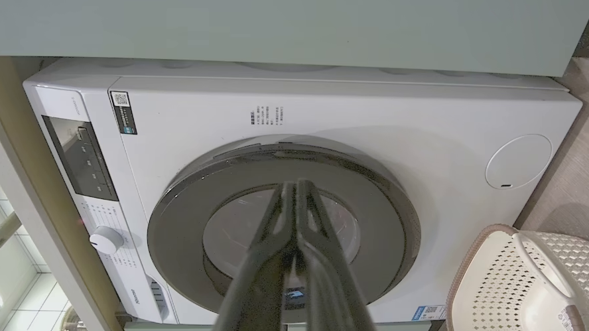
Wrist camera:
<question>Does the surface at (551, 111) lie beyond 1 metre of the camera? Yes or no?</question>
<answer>No.</answer>
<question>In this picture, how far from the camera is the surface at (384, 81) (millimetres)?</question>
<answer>Approx. 458 millimetres.</answer>
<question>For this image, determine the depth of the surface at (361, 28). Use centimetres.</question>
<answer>Approx. 39.3 centimetres.</answer>
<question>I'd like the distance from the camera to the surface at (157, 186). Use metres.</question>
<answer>Approx. 0.525 metres.</answer>
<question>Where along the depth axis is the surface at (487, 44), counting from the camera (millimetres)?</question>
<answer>Approx. 416 millimetres.</answer>
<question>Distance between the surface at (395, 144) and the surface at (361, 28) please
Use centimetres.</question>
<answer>Approx. 18.6 centimetres.</answer>
